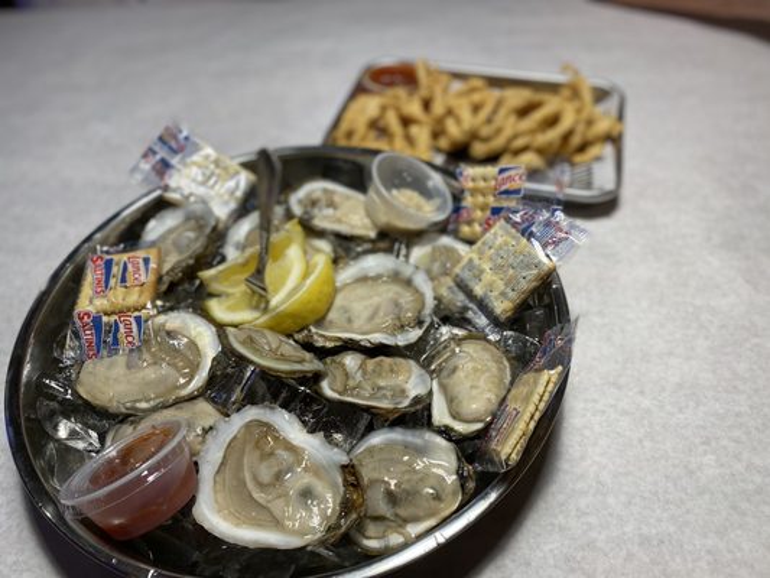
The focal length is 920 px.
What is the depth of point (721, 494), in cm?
55.5
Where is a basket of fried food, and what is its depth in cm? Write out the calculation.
Location: (481, 119)
Edge pixels: (340, 116), (620, 124)
Size in the image = √((620 − 340)² + (124 − 116)²) = 280 px
Physical size ≈ 24.9 cm
Depth = focal length × physical size ÷ size in the image = 920 × 24.9 ÷ 280 = 81.8 cm
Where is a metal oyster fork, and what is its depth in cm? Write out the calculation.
Location: (266, 216)
Edge pixels: (262, 305), (269, 151)
Size in the image = √((269 − 262)² + (305 − 151)²) = 154 px
Physical size ≈ 11.1 cm
Depth = focal length × physical size ÷ size in the image = 920 × 11.1 ÷ 154 = 66.3 cm
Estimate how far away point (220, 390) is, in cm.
54.2
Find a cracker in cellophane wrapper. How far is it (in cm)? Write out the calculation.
Location: (526, 402)
Edge pixels: (487, 470), (575, 321)
Size in the image = √((575 − 487)² + (470 − 321)²) = 173 px
Physical size ≈ 9.4 cm
Depth = focal length × physical size ÷ size in the image = 920 × 9.4 ÷ 173 = 50.0 cm
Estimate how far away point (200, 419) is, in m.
0.53
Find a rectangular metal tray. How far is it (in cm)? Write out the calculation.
Location: (538, 182)
Edge pixels: (364, 67), (621, 162)
Size in the image = √((621 − 364)² + (162 − 67)²) = 274 px
Physical size ≈ 23.7 cm
Depth = focal length × physical size ÷ size in the image = 920 × 23.7 ÷ 274 = 79.6 cm
